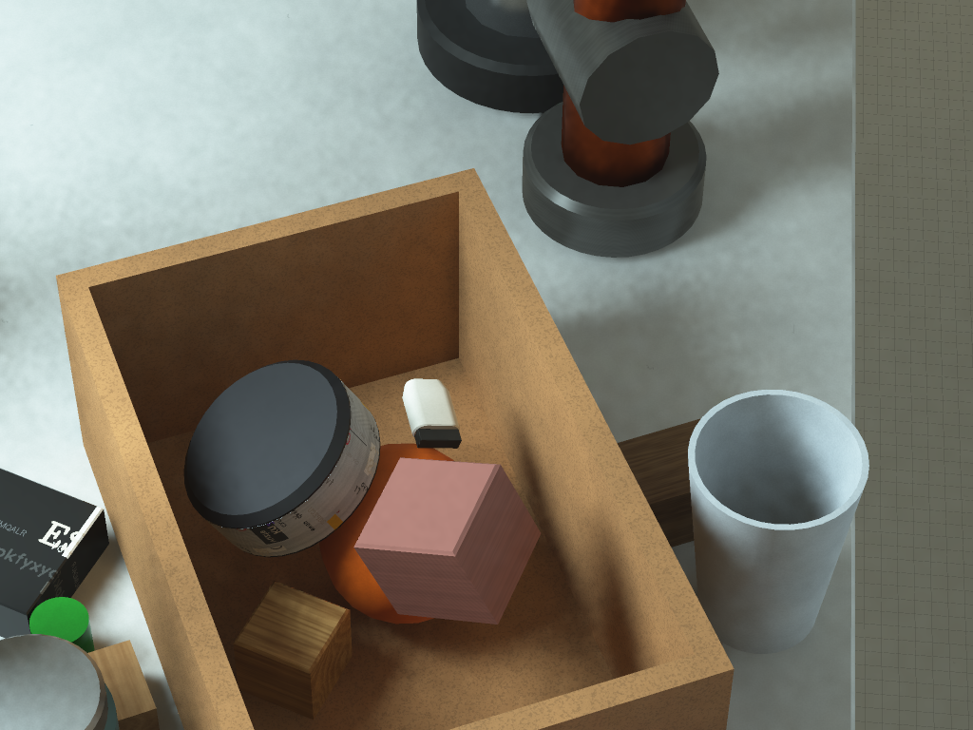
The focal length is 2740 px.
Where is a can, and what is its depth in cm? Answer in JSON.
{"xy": [282, 458], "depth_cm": 118.7}
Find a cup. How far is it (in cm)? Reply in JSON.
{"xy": [776, 483], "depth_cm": 124.1}
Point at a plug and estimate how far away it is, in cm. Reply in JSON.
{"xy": [431, 414], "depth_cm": 122.7}
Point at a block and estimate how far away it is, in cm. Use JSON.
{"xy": [448, 540], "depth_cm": 112.1}
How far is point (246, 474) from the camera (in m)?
1.192
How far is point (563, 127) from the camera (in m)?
1.391
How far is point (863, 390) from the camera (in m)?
2.175
